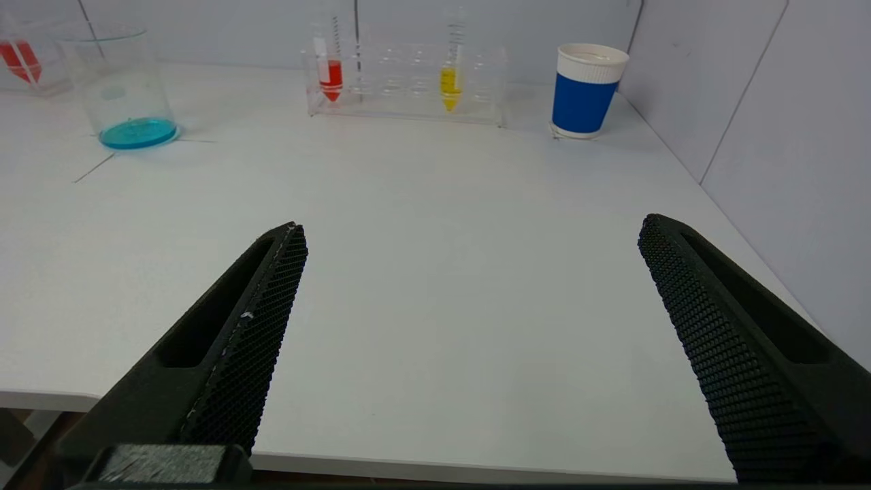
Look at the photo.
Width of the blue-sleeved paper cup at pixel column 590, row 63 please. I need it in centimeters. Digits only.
6.2
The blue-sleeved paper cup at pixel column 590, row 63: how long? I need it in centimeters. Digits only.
11.0
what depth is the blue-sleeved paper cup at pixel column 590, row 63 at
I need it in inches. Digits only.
18.1
